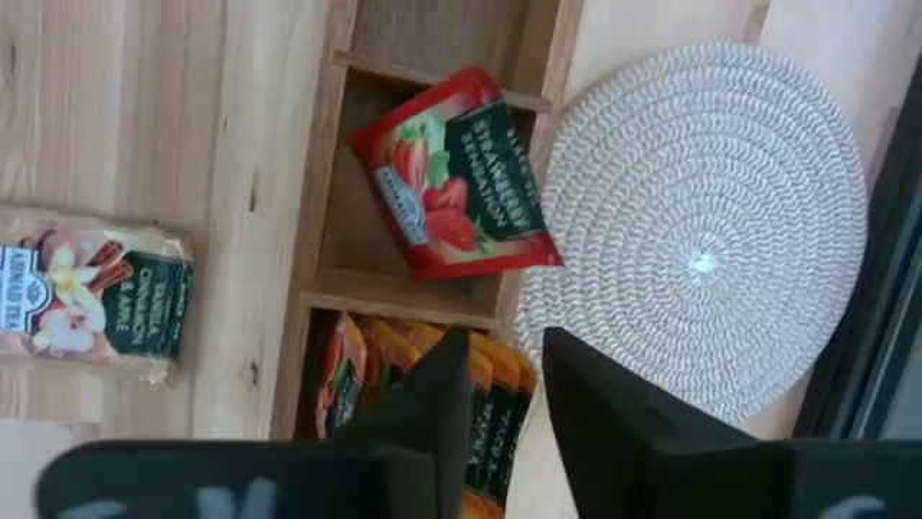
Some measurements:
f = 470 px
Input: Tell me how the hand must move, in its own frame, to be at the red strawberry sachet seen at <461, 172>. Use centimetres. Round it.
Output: 1 centimetre to the left, then 3 centimetres up, then 6 centimetres forward.
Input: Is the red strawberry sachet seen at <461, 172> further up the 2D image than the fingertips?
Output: Yes.
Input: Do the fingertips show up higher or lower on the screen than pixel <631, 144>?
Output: In the camera image, the fingertips appear lower than pixel <631, 144>.
